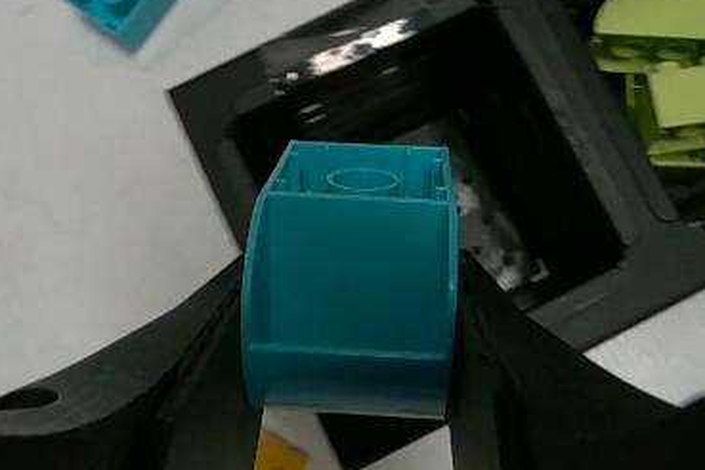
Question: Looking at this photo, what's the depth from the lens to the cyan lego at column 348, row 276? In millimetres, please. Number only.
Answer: 120

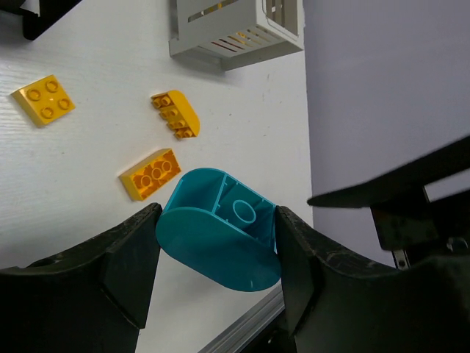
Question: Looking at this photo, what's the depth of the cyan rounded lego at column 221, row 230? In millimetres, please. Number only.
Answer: 122

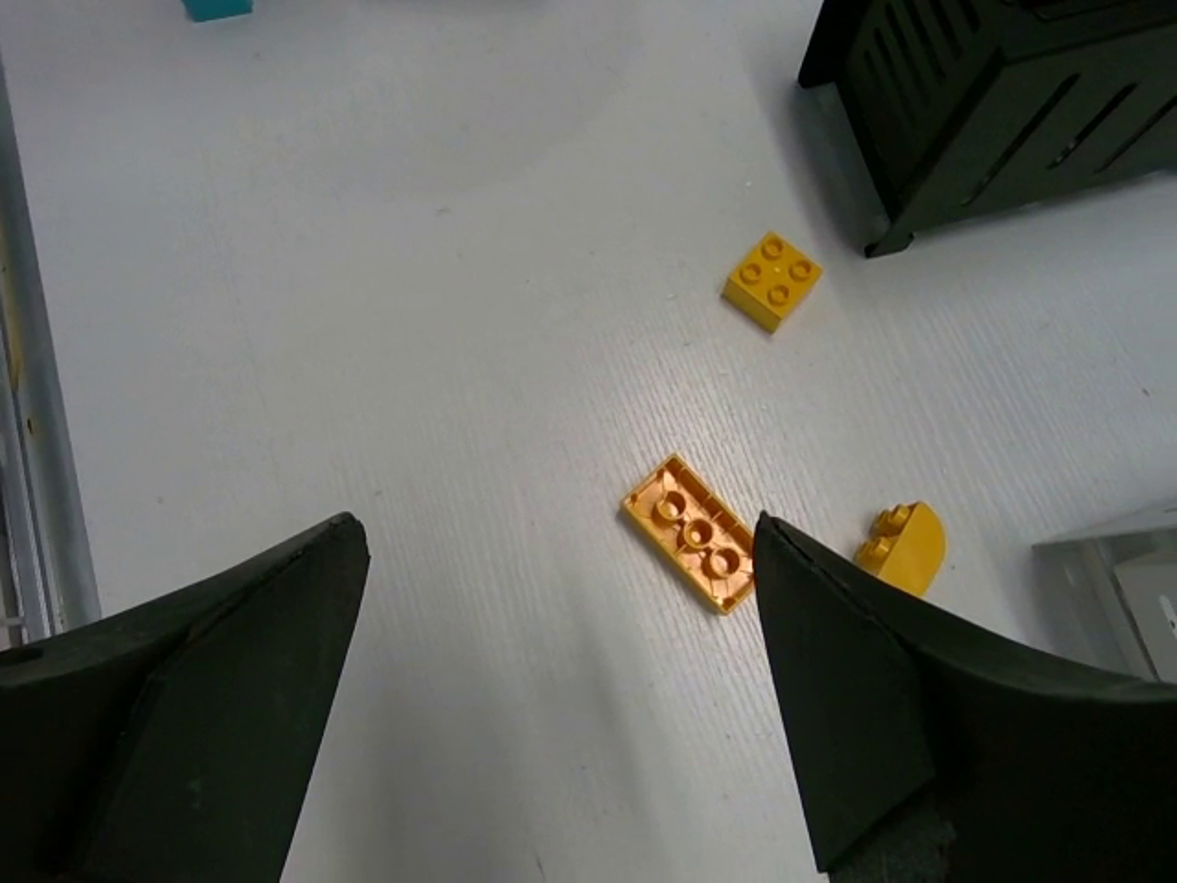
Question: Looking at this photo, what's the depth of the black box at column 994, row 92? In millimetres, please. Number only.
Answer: 240

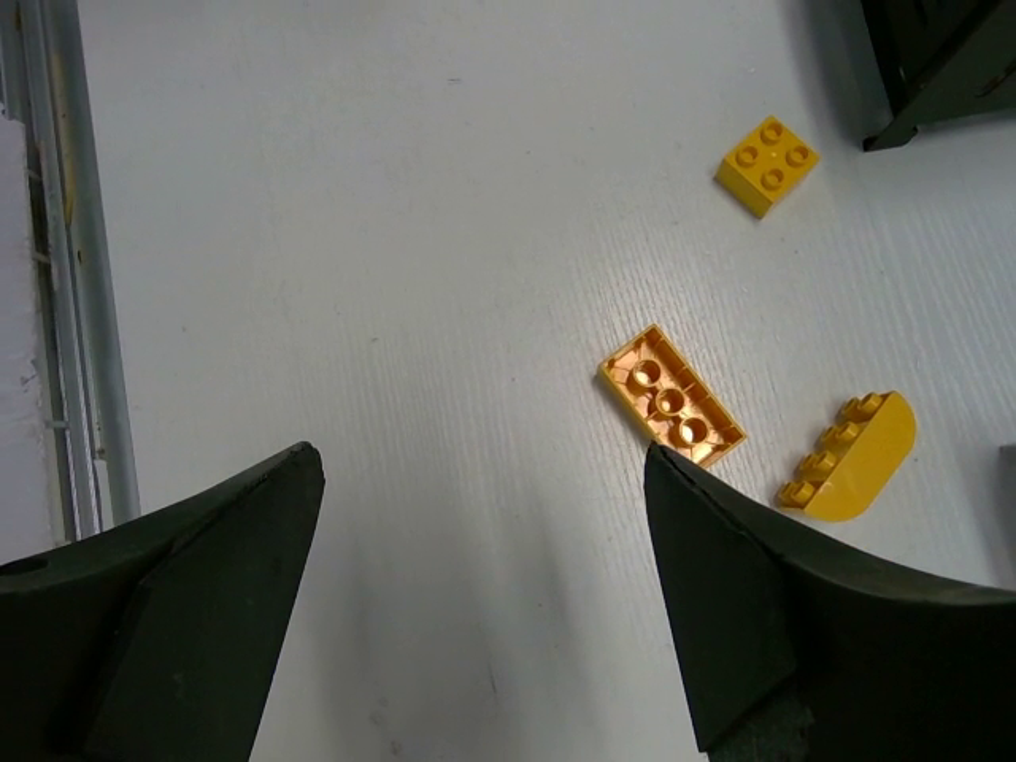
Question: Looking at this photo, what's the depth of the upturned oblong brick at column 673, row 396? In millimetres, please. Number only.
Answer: 277

